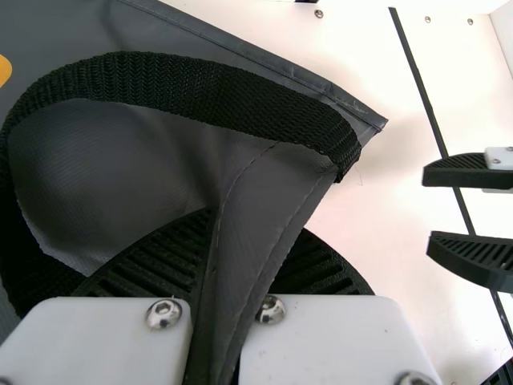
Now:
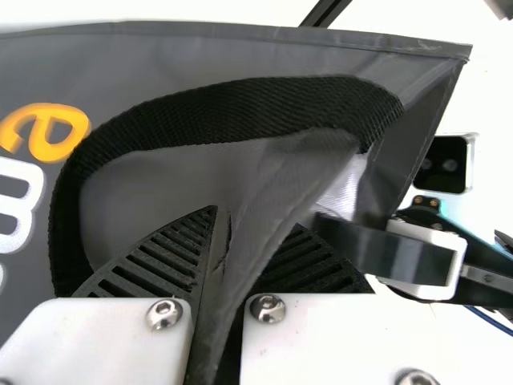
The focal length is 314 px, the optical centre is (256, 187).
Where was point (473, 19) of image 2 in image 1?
out of view
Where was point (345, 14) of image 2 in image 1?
out of view
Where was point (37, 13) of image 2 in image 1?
out of view
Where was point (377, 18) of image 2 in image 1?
out of view
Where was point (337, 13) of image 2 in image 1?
out of view
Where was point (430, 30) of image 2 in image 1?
out of view
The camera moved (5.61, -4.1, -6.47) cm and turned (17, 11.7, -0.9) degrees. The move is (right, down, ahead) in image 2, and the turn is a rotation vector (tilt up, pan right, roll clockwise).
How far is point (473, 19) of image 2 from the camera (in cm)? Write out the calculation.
In image 1: out of view, so can't triangulate
Estimated depth ~ 52.2 cm
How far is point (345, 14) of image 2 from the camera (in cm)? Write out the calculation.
In image 1: out of view, so can't triangulate
Estimated depth ~ 39.7 cm
